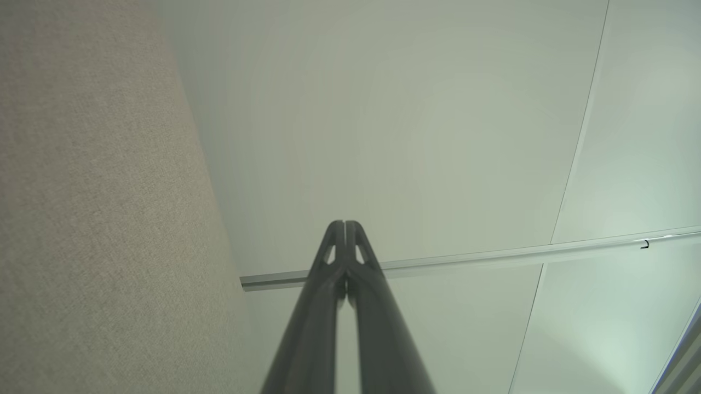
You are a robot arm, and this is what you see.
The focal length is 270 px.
Question: How much greater is the camera distance to pixel (502, 367) than to pixel (190, 57)? Tell me briefly.
Answer: 51.3 cm farther.

Question: How much greater is the camera distance to pixel (592, 36) than to pixel (102, 141)? Tell me briefly.
Answer: 40.5 cm farther.

Question: How much greater is the camera distance to pixel (527, 354) than to pixel (449, 108)? Tell me briefly.
Answer: 40.2 cm farther.

Question: Looking at this photo, what's the depth of pixel (463, 230)? Tell me briefly.
Answer: 81.1 cm, roughly.

Question: What is the direct line distance between pixel (592, 36) and pixel (527, 354)? Tell me briefly.
Answer: Around 111.4 cm.

